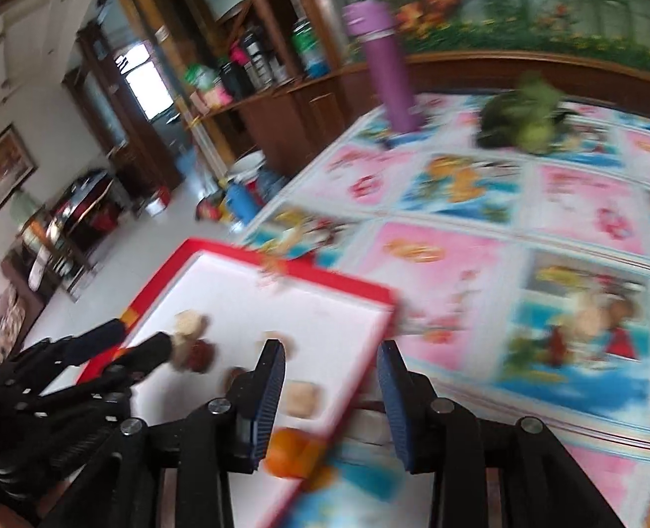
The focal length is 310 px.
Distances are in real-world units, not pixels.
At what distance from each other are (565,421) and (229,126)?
222.1 centimetres

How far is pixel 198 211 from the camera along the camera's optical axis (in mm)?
2249

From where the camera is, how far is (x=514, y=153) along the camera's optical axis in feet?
1.021

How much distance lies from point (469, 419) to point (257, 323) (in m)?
0.210

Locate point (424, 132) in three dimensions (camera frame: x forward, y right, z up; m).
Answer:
(0.423, 0.152, 0.203)

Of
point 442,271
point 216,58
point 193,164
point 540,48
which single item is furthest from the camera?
point 193,164

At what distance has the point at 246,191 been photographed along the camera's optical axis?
1.653m

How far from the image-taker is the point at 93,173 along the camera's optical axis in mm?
3129

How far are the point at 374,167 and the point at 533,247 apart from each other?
0.239 meters

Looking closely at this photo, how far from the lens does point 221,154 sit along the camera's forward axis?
199.2 centimetres

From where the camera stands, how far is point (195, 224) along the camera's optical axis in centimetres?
227.9

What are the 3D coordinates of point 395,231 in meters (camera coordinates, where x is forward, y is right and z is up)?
(0.288, 0.068, 0.031)

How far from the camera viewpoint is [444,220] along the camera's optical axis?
0.276 meters

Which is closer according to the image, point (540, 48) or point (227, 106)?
point (540, 48)

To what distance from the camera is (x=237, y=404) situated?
0.254 ft

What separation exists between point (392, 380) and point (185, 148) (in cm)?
443.9

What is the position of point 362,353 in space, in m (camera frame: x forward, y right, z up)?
(0.208, 0.026, -0.063)

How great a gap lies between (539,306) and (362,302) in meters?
0.136

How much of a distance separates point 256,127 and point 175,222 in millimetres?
1403

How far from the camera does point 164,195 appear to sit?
9.818 ft

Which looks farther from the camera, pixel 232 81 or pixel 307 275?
pixel 232 81

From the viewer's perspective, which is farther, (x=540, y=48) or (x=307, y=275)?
(x=540, y=48)

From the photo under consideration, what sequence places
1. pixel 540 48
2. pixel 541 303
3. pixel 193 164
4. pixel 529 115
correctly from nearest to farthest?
pixel 541 303 → pixel 529 115 → pixel 540 48 → pixel 193 164
